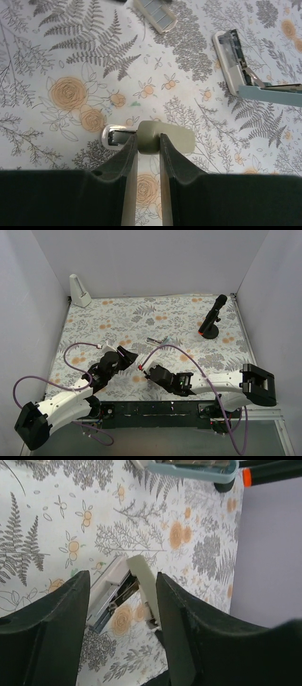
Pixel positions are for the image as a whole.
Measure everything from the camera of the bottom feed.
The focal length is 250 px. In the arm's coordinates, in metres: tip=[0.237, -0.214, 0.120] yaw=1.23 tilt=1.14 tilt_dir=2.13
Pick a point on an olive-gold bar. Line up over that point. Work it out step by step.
Olive-gold bar: pixel (139, 580)
Where the gripper would land: (29, 563)
Offset right in the picture ≈ 0.093 m
Offset up in the picture ≈ -0.024 m
Picture right, in the arm's axes = (cos(yaw), sin(yaw)) = (cos(1.23), sin(1.23)) = (0.334, 0.942)
Picture up, in the arm's axes = (-sin(yaw), cos(yaw)) = (-0.942, 0.334)
Move = offset right * picture right + offset up * picture up = 0.093 * (0.334, 0.942) + (-0.024) * (-0.942, 0.334) = (0.054, 0.080) m
Target = tip + move = (0.237, -0.214) + (0.054, 0.080) = (0.291, -0.134) m
Length of the move = sqrt(0.054^2 + 0.080^2) = 0.097 m
Already lined up (within 0.02 m)? 0.097 >= 0.02, so no
